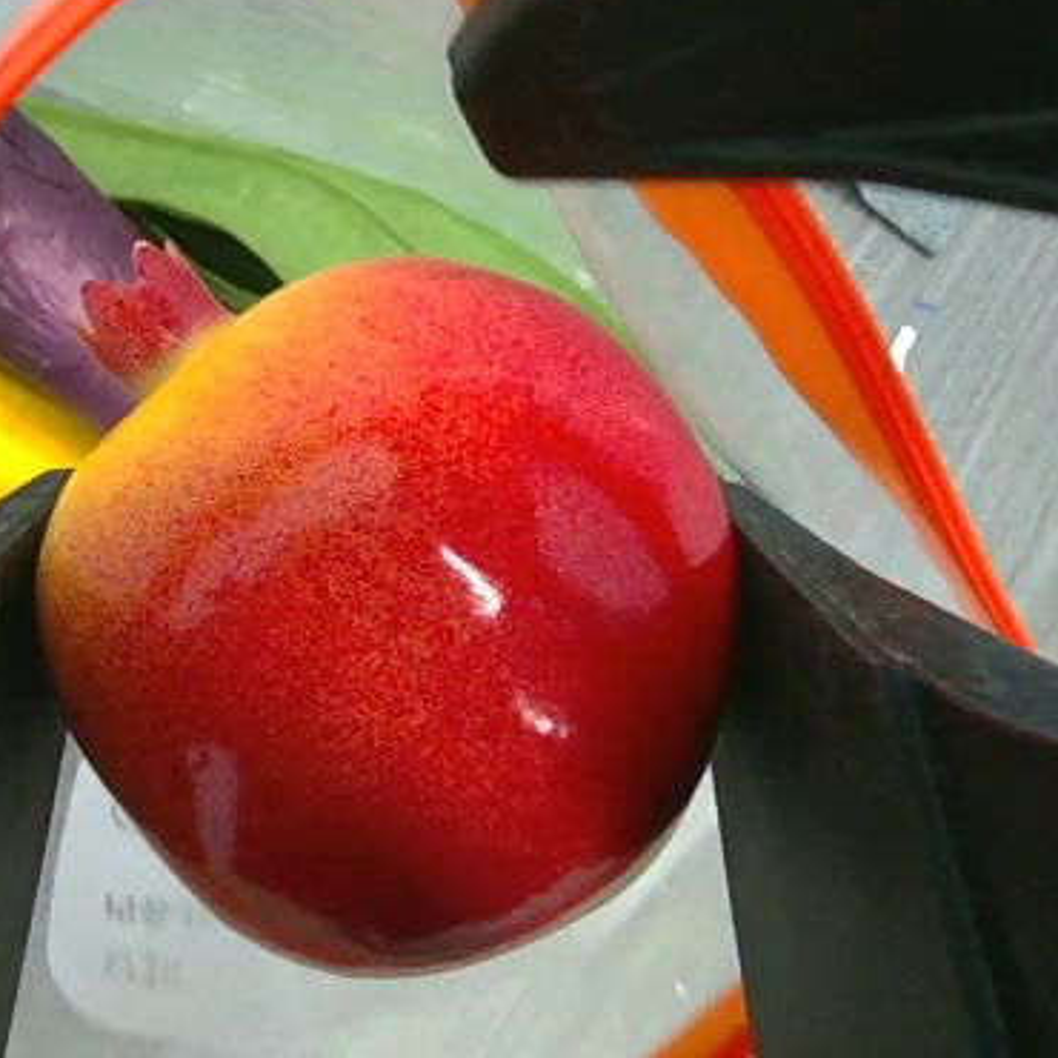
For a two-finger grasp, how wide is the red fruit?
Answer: 6.5 centimetres.
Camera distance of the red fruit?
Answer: 9.4 centimetres.
